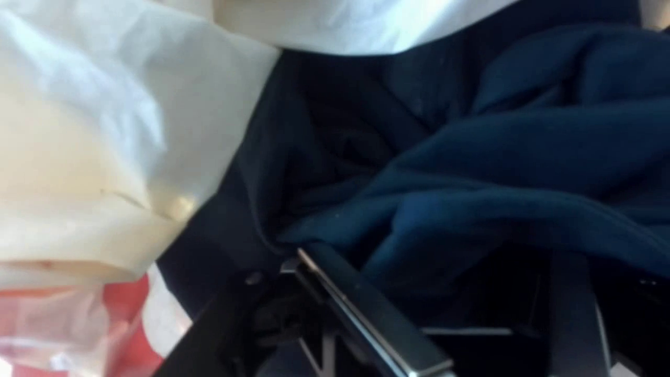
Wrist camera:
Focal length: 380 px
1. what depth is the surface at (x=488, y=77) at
0.120 metres.
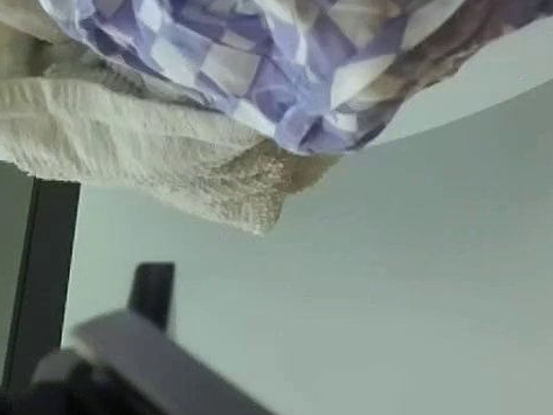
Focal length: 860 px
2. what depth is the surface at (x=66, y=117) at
0.386 metres.
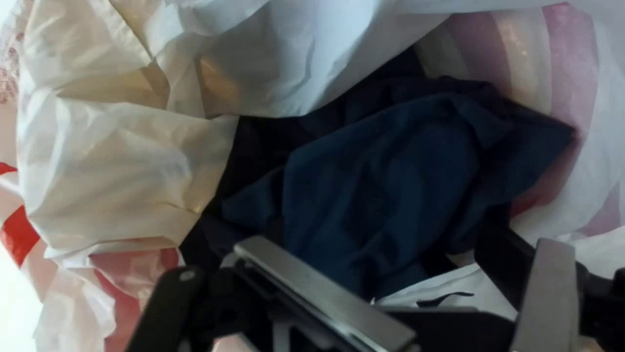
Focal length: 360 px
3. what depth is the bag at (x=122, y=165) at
0.181 metres.
